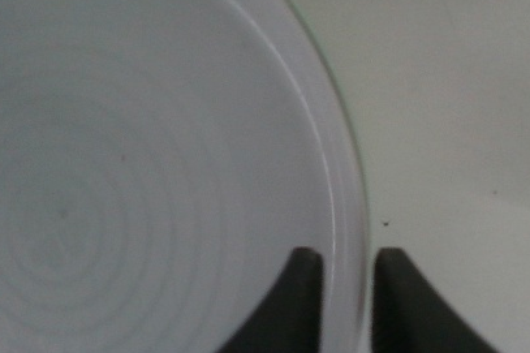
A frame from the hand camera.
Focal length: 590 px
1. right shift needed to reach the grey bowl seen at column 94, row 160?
no
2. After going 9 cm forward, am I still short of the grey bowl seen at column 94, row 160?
no
